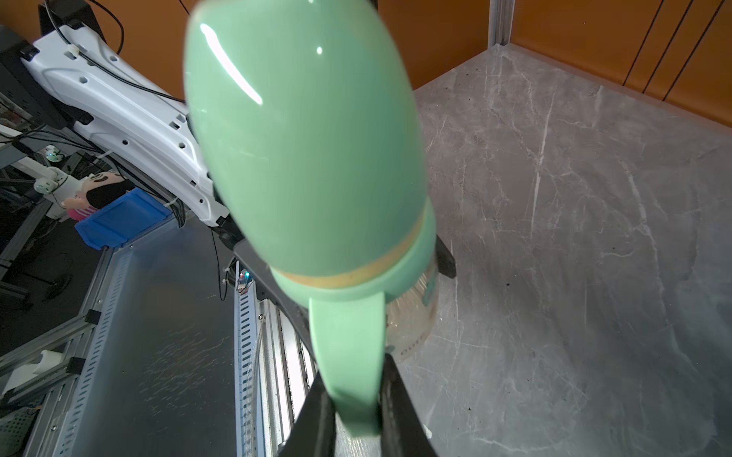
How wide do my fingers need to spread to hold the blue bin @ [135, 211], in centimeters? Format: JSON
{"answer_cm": 11.8}
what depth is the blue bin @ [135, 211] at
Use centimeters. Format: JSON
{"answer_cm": 72.6}
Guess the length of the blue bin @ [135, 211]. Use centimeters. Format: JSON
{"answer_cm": 23.4}
